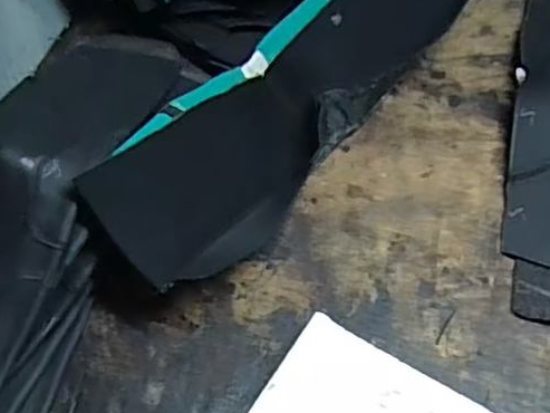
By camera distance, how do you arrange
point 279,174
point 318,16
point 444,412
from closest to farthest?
1. point 444,412
2. point 279,174
3. point 318,16

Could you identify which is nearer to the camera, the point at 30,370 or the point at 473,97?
the point at 30,370

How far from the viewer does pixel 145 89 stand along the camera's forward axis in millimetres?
424

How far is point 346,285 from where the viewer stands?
0.387 m

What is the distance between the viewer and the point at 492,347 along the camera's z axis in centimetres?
36.4

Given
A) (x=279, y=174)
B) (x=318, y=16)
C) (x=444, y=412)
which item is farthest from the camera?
(x=318, y=16)

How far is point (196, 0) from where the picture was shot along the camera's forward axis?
0.467 meters

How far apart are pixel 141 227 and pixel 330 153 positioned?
16.1cm

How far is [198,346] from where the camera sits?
35.6 centimetres

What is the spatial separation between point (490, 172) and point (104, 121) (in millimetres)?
250

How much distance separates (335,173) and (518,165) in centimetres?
11.7

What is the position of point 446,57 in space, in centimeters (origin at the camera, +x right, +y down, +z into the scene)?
(12.6, -10.7, 50.7)

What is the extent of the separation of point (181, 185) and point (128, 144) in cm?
3.7

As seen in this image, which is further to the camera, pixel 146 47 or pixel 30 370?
pixel 146 47

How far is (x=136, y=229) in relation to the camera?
33.7 centimetres

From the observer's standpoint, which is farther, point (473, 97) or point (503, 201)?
point (473, 97)

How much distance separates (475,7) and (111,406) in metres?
0.416

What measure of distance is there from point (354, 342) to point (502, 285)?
106 mm

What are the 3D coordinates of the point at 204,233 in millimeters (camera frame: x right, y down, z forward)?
(-41, 16, 365)

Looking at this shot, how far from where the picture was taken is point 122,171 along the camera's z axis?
0.347 meters

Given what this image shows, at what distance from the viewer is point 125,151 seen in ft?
1.158

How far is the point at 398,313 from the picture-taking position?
0.377 meters

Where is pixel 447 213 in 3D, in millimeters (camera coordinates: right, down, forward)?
(109, 6, 421)
